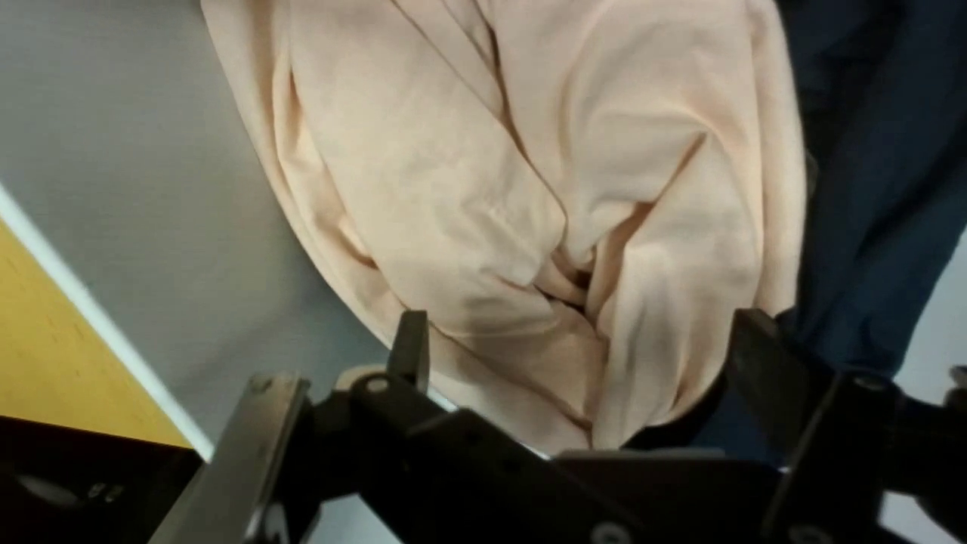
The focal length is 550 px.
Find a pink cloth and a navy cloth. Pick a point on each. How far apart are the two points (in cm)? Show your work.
Pink cloth: pixel (469, 190), depth ≈ 17.6 cm
Navy cloth: pixel (875, 226), depth ≈ 17.8 cm
Difference in the image plane ≈ 13.1 cm
Depth difference = 17.8 − 17.6 = 0.2 cm
Total distance = √(difference in the image plane² + depth difference²) = √(13.1² + 0.2²) = 13.1 cm
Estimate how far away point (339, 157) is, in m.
0.181
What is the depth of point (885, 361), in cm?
19.3
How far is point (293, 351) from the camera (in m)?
0.214
